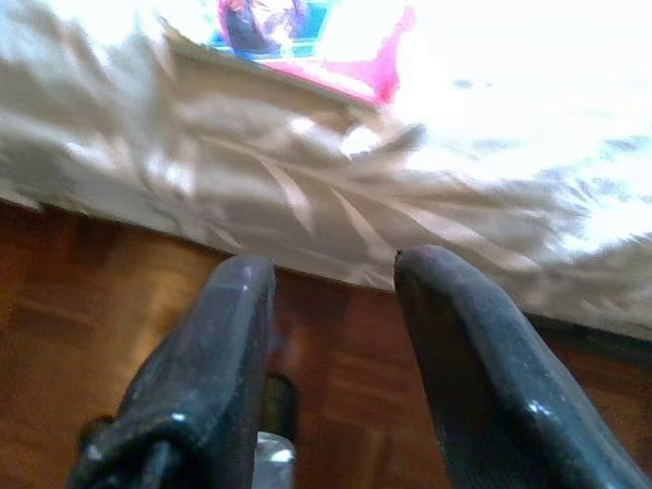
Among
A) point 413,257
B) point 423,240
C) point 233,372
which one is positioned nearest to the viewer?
point 233,372

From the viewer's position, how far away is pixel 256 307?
72mm

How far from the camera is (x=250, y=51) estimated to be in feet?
0.949

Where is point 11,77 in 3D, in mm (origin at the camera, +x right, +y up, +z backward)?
(-215, 114, -293)

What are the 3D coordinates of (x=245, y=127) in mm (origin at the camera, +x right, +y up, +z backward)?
(-58, 84, -307)

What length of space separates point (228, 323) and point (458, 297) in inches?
1.46

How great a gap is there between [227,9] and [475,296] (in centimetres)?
29.1

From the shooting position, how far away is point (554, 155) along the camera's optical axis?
0.324m

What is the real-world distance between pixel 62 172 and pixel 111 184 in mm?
41

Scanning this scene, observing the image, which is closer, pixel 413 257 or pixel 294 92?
pixel 413 257

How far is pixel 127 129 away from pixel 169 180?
0.149 ft

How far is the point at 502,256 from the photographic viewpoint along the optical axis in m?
0.343

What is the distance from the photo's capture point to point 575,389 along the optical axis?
0.058 meters

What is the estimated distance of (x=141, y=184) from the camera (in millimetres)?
326

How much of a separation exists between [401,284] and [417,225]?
0.244m

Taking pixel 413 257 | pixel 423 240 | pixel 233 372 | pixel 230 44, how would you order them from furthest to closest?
1. pixel 423 240
2. pixel 230 44
3. pixel 413 257
4. pixel 233 372

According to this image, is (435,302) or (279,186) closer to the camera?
(435,302)

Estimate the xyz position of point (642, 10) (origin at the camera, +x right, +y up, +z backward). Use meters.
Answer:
(0.250, 0.185, -0.340)

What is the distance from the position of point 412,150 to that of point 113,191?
0.819 feet

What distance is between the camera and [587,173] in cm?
32.4

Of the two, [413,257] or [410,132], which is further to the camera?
[410,132]

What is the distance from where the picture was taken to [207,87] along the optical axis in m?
0.298

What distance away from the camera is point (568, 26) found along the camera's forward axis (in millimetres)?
333
